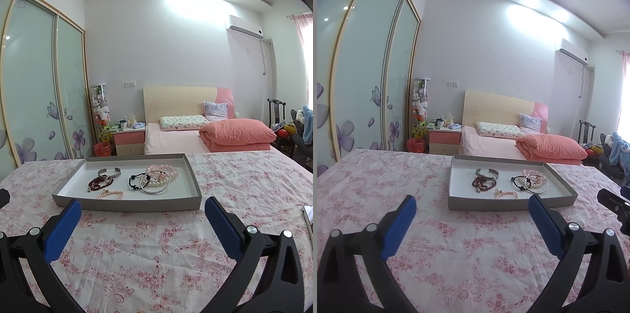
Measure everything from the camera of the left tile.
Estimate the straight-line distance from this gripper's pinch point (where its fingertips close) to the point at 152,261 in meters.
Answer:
0.130

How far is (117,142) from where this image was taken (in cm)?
209.1

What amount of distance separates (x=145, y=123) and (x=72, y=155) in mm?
1191

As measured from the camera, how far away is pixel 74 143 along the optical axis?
1674 millimetres

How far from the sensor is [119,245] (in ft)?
0.682

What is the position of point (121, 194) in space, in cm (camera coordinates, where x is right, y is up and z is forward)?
(-8.0, -9.0, 33.1)

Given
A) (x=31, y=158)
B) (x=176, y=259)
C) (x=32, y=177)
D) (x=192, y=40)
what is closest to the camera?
(x=176, y=259)

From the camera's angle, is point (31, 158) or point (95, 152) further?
point (95, 152)

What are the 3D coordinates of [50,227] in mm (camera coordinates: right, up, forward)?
(-60, -41, 62)

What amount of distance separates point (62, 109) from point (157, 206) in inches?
64.80

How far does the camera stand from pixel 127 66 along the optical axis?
6.486ft

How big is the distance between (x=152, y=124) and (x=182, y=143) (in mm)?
881

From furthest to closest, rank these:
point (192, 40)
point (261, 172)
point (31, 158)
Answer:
1. point (192, 40)
2. point (31, 158)
3. point (261, 172)

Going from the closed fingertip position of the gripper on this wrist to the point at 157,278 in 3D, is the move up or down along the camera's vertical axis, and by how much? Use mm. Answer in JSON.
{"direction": "down", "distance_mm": 131}

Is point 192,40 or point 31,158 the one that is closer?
point 31,158

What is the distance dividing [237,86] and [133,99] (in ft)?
5.985

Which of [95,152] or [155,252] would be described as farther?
[95,152]

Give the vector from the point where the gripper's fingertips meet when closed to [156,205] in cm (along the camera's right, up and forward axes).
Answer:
(1.1, -5.4, 13.9)

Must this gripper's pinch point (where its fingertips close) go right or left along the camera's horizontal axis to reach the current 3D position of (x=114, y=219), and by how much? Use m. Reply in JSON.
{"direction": "left", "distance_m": 0.069}

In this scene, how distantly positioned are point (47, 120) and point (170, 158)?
1.373 metres

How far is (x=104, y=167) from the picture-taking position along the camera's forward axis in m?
0.450

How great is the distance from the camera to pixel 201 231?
0.748 feet

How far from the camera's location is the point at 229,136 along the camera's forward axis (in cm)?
113.1

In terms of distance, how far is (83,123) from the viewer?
1932mm

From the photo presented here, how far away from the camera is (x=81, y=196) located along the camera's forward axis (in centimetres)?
32.3

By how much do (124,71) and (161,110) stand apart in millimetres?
868

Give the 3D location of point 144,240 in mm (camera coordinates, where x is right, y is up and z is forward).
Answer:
(-17, -139, 218)
